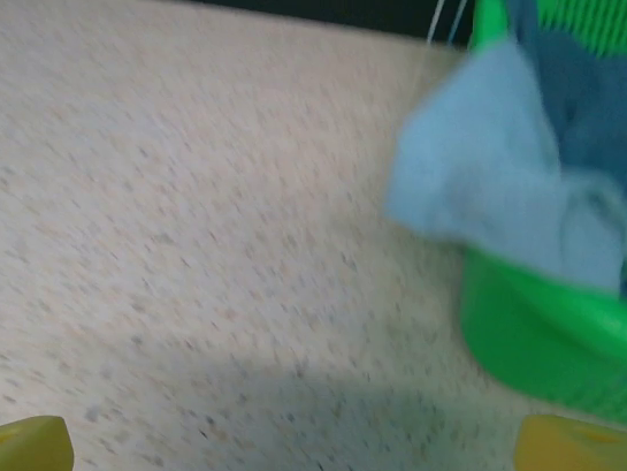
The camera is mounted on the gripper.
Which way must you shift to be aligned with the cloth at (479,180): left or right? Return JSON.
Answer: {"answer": "right"}
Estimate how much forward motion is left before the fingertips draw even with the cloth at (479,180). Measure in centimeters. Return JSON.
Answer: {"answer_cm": 5.7}
